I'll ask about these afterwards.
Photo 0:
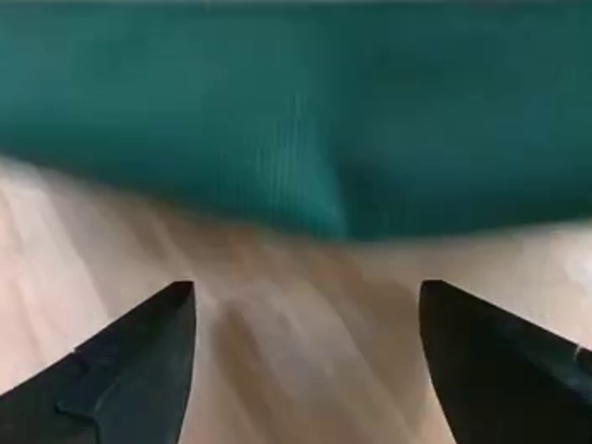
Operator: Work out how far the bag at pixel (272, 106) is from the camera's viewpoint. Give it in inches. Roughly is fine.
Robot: 5 inches
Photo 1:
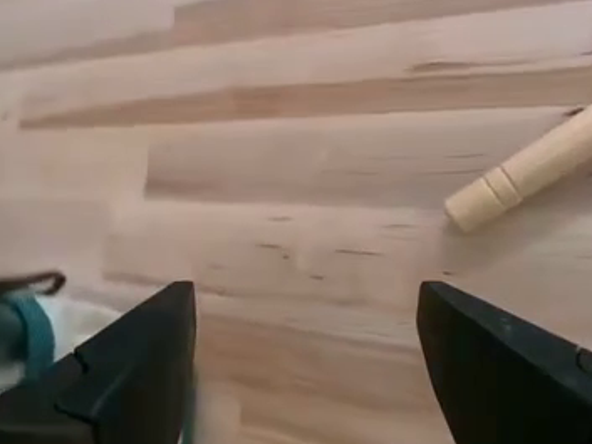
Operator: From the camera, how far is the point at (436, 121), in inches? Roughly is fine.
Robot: 10 inches
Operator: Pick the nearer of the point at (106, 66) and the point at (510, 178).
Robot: The point at (510, 178)
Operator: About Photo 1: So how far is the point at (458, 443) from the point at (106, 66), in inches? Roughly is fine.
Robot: 12 inches
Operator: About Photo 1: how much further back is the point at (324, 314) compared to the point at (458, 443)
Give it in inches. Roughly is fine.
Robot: 6 inches
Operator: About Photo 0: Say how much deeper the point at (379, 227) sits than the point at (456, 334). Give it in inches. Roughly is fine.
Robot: 1 inch
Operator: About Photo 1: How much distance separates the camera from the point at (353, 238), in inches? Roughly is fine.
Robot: 10 inches
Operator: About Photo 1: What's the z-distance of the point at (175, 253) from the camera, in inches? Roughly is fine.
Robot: 11 inches
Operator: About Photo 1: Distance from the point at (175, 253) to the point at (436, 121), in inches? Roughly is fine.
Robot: 6 inches
